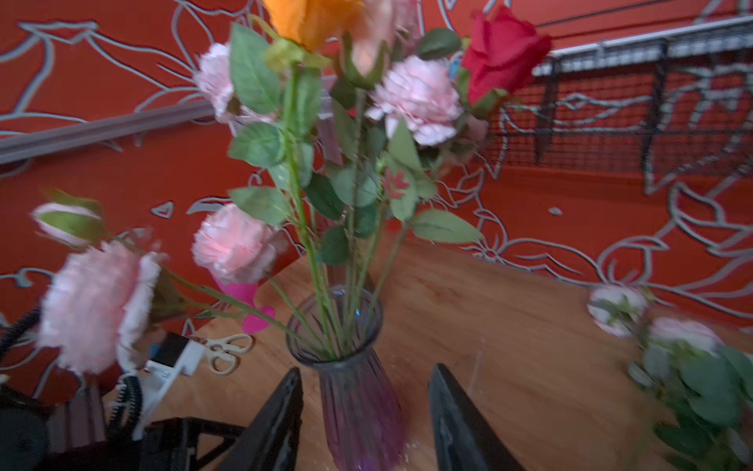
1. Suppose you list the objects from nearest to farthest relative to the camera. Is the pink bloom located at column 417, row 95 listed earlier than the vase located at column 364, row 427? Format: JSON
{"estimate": "yes"}
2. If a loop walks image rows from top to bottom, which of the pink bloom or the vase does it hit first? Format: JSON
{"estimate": "the pink bloom"}
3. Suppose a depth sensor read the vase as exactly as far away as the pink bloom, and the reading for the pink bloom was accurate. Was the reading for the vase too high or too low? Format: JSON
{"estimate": "too low"}
